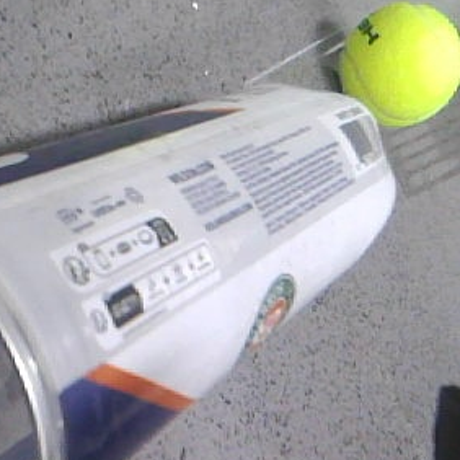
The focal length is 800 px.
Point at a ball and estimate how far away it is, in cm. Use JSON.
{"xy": [403, 59], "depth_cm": 41.7}
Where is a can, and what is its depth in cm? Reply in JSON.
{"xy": [8, 317], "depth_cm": 12.3}
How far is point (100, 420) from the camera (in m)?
0.14
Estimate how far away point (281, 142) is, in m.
0.22
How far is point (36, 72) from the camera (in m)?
0.26
